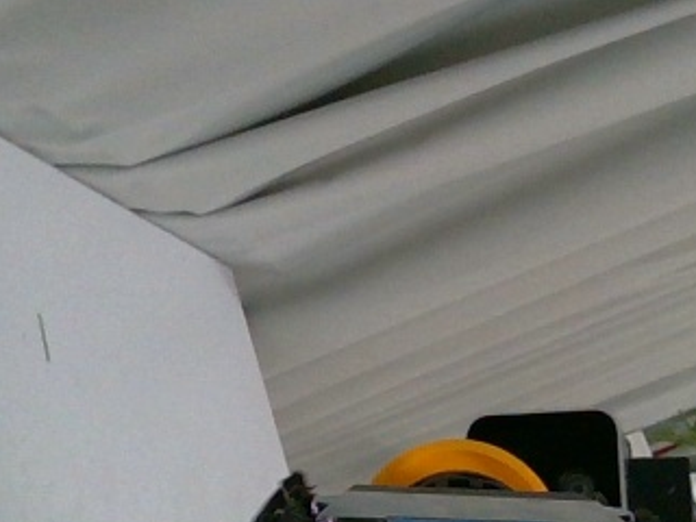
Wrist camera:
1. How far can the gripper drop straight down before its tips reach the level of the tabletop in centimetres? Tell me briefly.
I'd estimate 31.9 cm.
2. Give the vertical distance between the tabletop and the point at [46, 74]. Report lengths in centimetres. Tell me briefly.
It's 8.0 cm up.
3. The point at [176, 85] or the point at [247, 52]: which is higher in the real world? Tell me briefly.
It's the point at [247, 52].
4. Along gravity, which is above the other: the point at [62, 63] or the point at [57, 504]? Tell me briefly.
The point at [62, 63] is higher.
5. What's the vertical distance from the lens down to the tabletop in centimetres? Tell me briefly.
The camera is at 33.9 cm.
